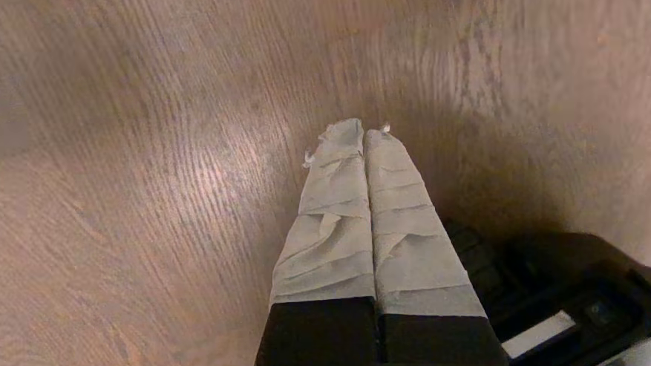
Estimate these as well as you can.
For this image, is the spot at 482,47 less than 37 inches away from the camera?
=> yep
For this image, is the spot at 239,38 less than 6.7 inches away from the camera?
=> nope
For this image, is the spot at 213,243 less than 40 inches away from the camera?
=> yep
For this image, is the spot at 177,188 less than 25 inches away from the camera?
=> yep
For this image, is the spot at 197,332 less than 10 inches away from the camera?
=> nope
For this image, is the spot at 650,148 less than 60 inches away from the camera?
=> yep
